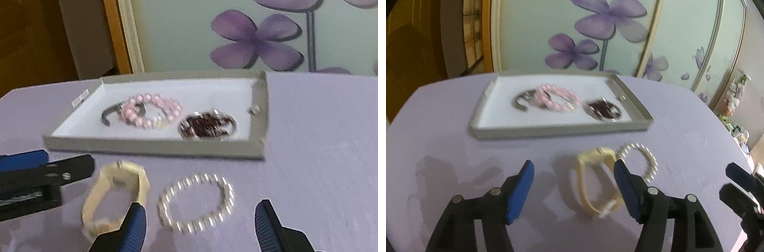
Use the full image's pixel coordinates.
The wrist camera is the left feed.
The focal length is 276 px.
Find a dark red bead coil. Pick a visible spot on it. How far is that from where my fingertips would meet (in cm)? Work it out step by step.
Where the fingertips would meet: pixel (203, 214), depth: about 12.9 cm
Dark red bead coil: pixel (208, 125), depth: about 34.0 cm
Forward = object depth - fingertip depth = 34.0 - 12.9 = 21.1 cm
Right of the fingertips: about 0.8 cm
Down from the fingertips: about -5.2 cm
Total distance = sqrt(forward^2 + right^2 + down^2) = sqrt(21.1^2 + 0.8^2 + (-5.2)^2) = 21.7 cm
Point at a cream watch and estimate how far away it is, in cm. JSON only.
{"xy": [112, 201], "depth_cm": 26.1}
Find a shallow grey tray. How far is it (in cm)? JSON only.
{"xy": [157, 146], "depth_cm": 30.1}
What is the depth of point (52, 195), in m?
0.14
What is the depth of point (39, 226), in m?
0.24
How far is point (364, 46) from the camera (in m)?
0.69
